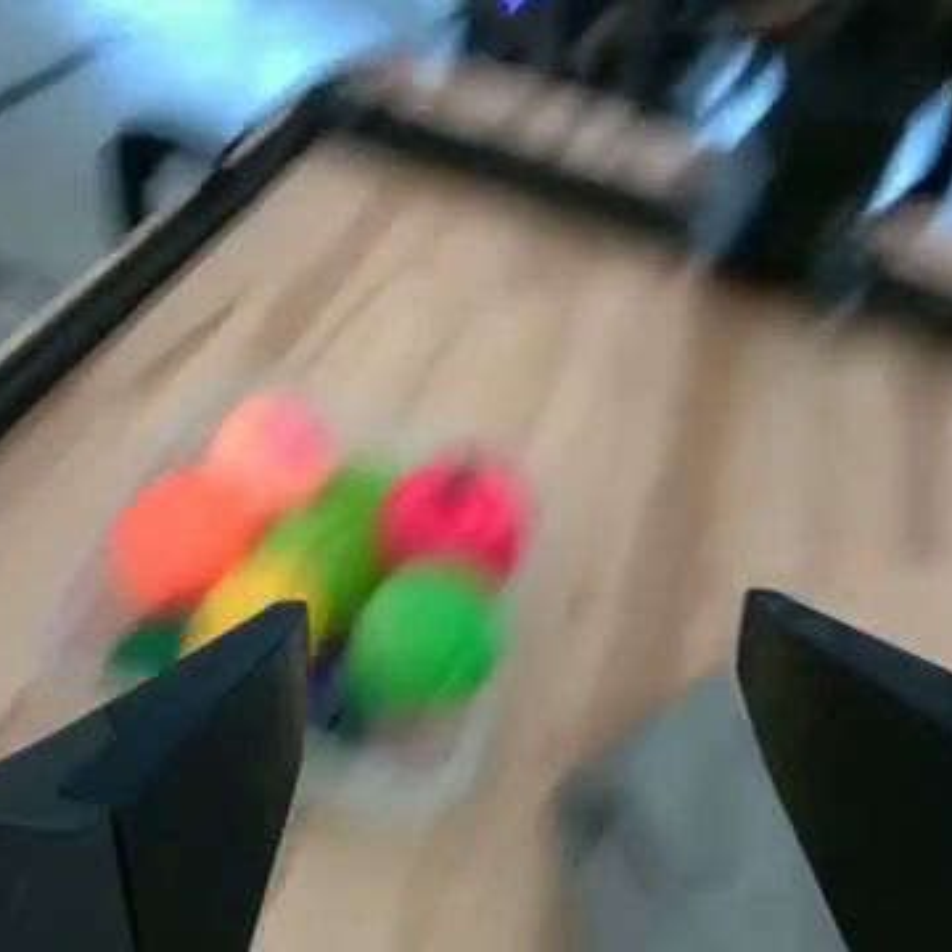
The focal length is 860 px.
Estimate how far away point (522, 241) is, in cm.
63.3
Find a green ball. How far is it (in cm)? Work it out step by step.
Pixel: (429, 633)
Edges: (353, 639), (501, 639)
Apparent size = 501 - 353 = 148 px
True size: about 5.1 cm
Depth = focal length * true size / apparent size = 860 * 5.1 / 148 = 29.6 cm
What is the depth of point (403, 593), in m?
0.29
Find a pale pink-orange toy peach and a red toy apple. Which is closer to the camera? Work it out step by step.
Pale pink-orange toy peach: at (271, 453), depth: about 35.5 cm
Red toy apple: at (453, 516), depth: about 32.2 cm
Comparison: 32.2 < 35.5
Closer: red toy apple
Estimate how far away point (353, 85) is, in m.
0.73
